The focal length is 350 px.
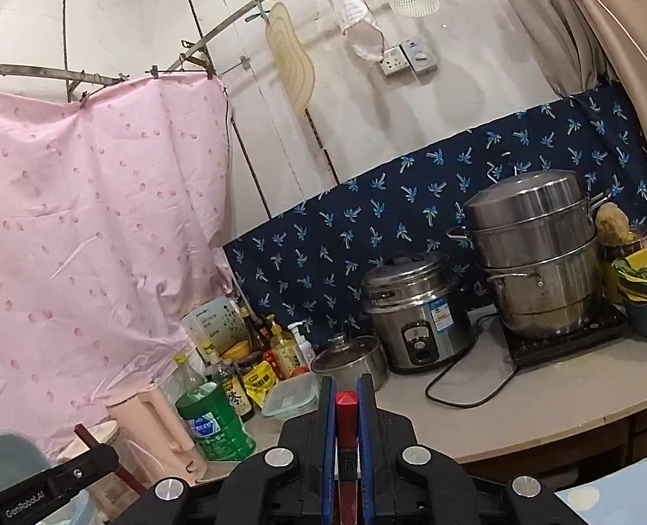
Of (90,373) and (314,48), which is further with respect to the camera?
(314,48)

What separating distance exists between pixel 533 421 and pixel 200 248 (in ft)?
3.41

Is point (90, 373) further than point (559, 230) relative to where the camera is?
Yes

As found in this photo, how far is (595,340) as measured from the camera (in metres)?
0.56

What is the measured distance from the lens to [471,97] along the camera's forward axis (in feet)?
3.21

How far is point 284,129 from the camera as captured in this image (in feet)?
3.97

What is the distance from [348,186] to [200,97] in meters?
0.65

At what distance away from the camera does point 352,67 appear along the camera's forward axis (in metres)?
1.08

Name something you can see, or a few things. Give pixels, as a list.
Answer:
- red chopstick [346,420]

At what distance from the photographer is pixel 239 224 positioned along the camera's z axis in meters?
1.34

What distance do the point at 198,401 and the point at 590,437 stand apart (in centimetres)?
82.9

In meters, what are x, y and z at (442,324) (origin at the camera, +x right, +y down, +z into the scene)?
(0.274, 0.141, 0.778)

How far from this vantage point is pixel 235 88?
1.24 meters

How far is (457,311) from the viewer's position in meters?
0.80

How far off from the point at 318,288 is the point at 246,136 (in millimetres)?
633

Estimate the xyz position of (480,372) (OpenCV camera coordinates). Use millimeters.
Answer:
(347, 240, 703)

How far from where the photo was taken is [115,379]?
72.8cm

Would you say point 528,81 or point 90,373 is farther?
point 528,81
